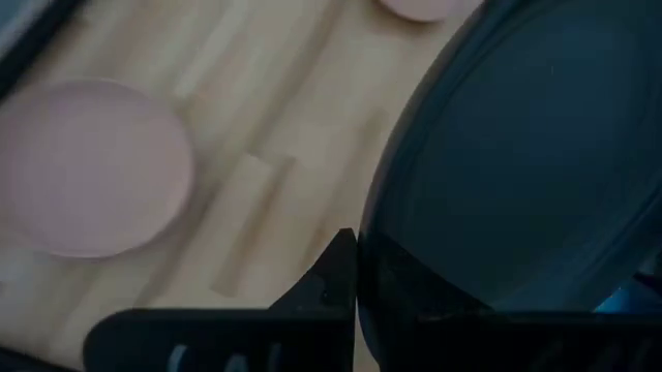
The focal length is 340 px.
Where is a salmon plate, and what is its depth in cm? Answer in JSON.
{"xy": [88, 164], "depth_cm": 38.5}
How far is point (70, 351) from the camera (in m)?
0.362
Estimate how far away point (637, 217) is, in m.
0.166
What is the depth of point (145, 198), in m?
0.400
